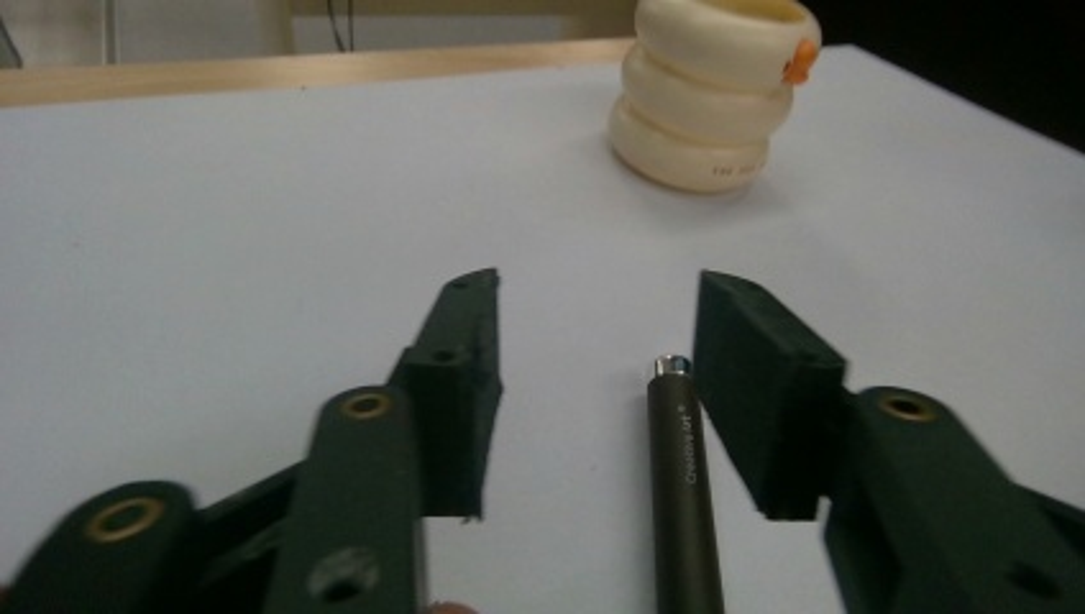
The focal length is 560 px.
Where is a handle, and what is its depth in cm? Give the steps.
Position in the image: (676, 487)
Endpoints: (653, 486), (707, 484)
Apparent size = √((707 - 653)² + (486 - 484)²) = 54 px
Real size ≈ 1.7 cm
Distance from the camera = focal length · real size / apparent size = 560 · 1.7 / 54 = 17.6 cm
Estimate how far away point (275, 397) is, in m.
0.20
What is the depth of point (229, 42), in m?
1.96
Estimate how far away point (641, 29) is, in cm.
30.4
